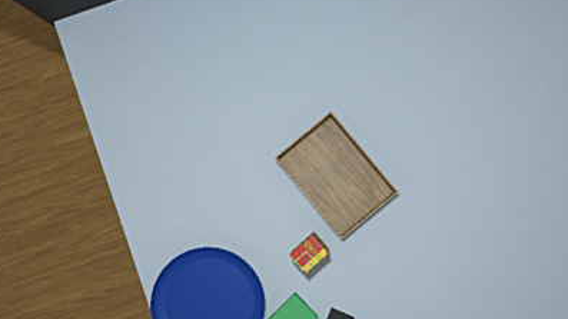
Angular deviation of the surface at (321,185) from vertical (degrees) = 90
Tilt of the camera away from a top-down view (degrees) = 7
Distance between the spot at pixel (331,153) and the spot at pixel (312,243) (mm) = 229
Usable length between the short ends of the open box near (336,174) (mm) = 213
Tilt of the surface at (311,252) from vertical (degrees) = 90
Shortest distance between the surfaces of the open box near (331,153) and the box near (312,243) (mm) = 35
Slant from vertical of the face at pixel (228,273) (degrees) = 90
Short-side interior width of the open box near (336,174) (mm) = 146
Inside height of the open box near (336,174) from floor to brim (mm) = 51
